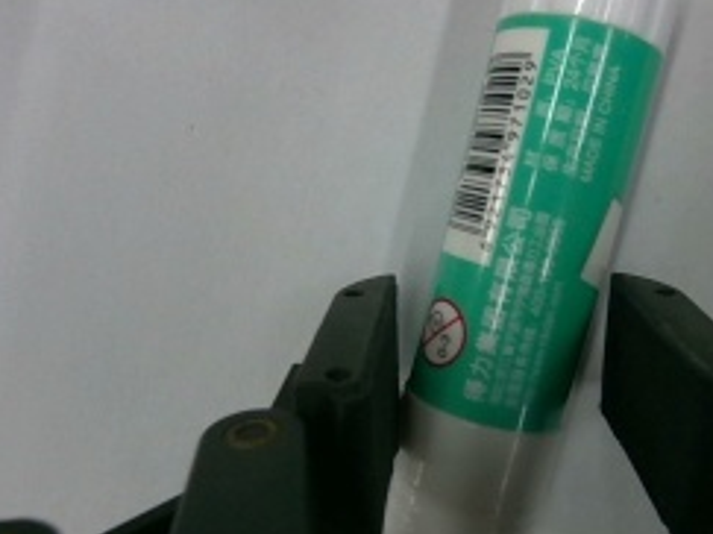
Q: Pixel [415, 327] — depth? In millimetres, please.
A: 115
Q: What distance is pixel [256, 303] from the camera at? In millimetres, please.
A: 121
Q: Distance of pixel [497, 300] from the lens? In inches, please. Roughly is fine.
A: 3
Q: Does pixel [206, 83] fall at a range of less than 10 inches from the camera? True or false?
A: true
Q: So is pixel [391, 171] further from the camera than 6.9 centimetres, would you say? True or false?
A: true
